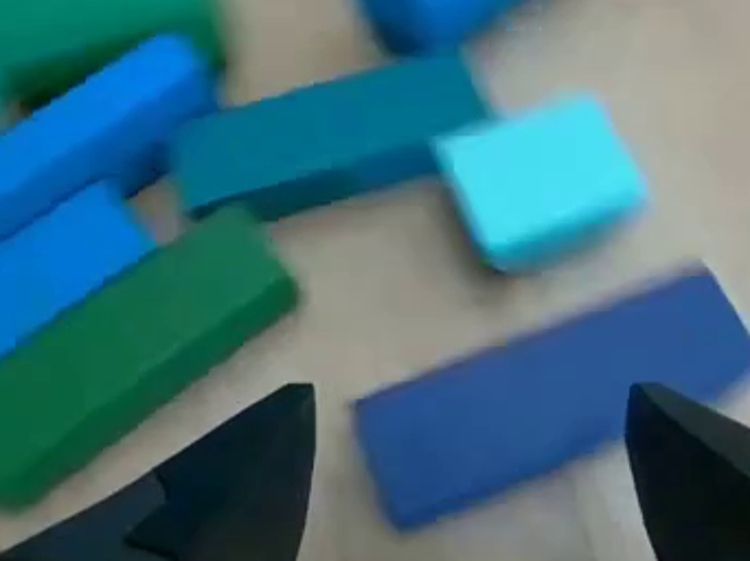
To get to the light blue cube at 544,178, does the green bar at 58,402 need to travel up or down in the frame?
=> Up
Moving the green bar toward the light blue cube at 544,178: is that a move to the left or to the right in this view?
=> Right
Does the light blue cube at 544,178 measure wider than 8 cm?
=> No
